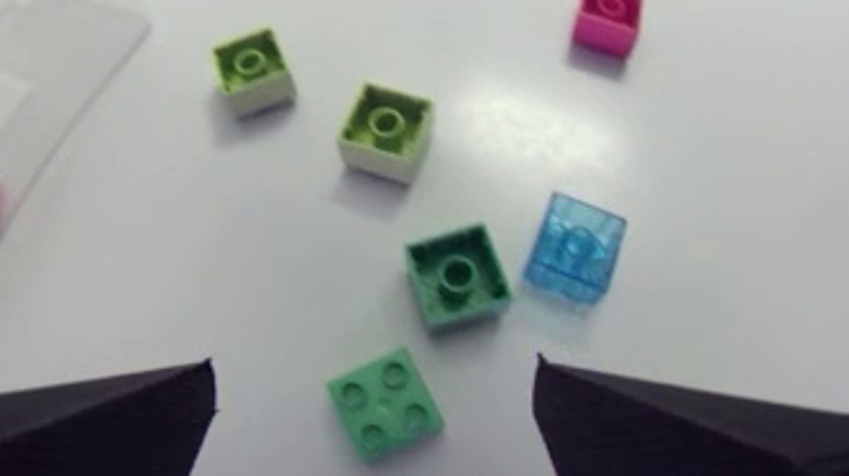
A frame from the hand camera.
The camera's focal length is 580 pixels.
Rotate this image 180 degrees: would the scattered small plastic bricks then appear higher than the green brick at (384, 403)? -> no
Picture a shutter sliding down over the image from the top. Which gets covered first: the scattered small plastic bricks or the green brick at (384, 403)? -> the scattered small plastic bricks
